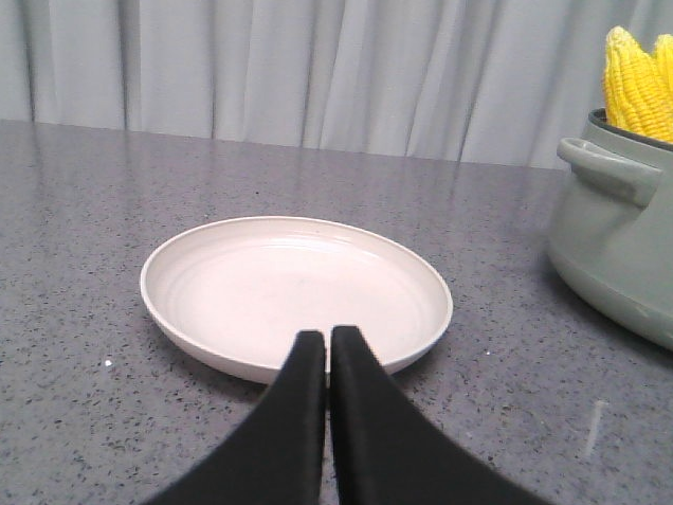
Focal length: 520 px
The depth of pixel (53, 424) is 9.7 inches.
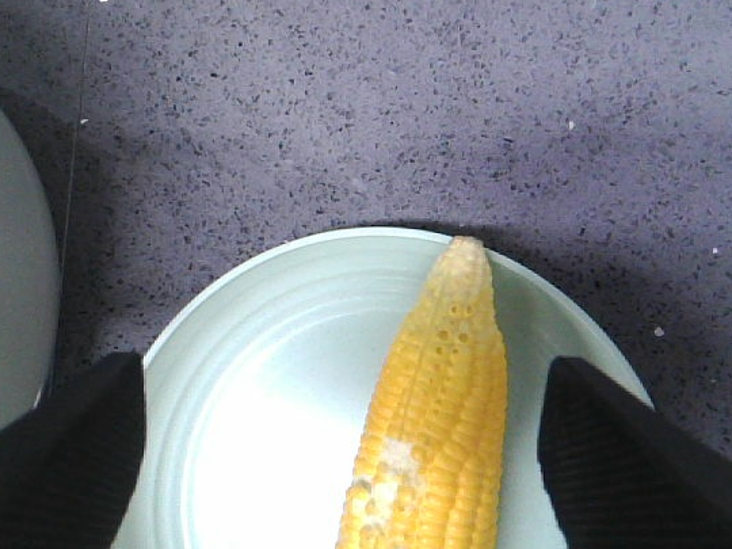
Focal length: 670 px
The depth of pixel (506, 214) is 9.8 inches.
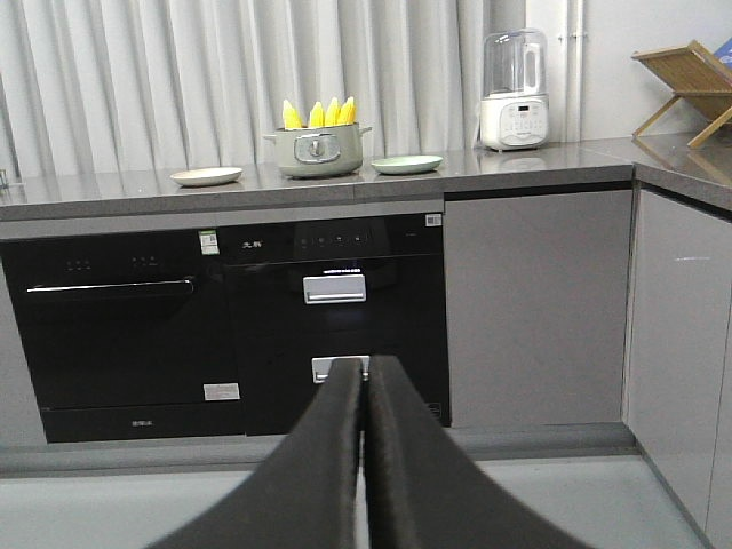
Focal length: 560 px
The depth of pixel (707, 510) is 45.5 inches.
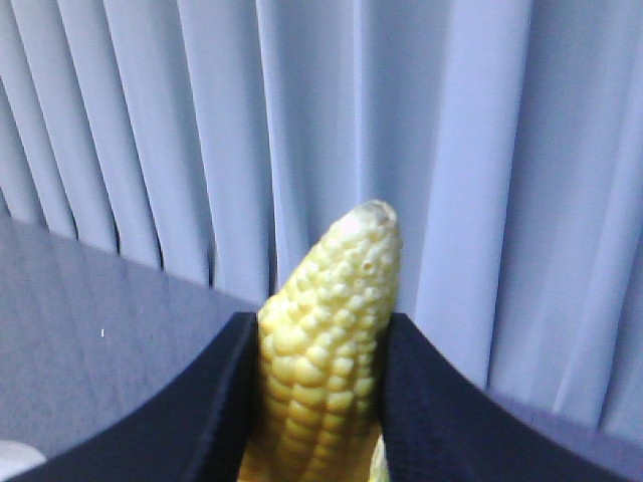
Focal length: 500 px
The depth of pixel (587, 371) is 21.9 inches.
